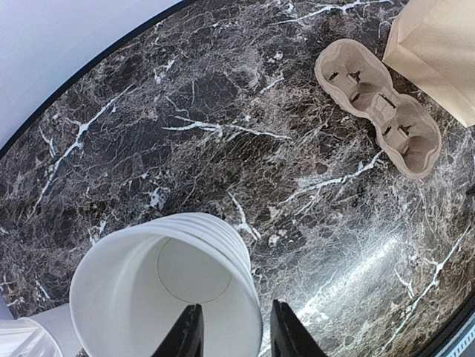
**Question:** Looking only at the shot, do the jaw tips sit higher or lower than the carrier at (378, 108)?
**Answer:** Lower.

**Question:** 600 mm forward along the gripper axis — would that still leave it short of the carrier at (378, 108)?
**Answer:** No.

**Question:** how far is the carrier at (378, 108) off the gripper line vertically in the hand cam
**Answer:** Up: 55 mm.

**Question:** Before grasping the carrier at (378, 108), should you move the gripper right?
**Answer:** Yes.

